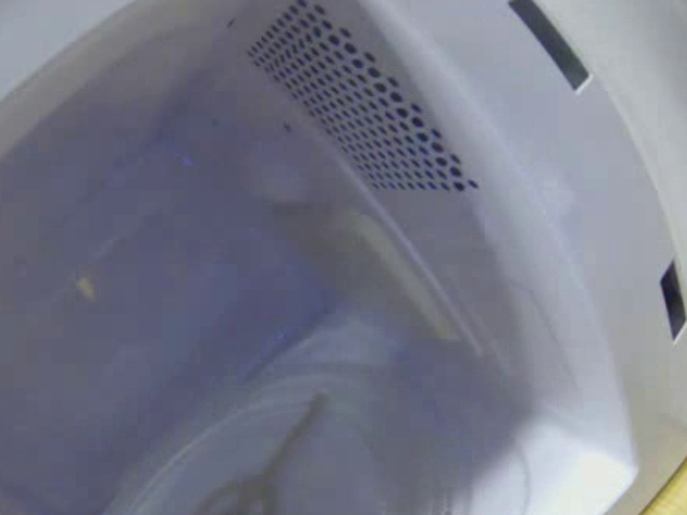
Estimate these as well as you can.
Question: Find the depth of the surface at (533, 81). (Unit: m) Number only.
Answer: 0.086

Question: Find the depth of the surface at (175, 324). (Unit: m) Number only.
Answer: 0.295

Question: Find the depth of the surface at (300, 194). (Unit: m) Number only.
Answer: 0.199

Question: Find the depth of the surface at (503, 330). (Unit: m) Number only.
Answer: 0.151

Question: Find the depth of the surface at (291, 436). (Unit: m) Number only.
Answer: 0.240

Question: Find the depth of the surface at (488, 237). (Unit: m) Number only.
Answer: 0.117

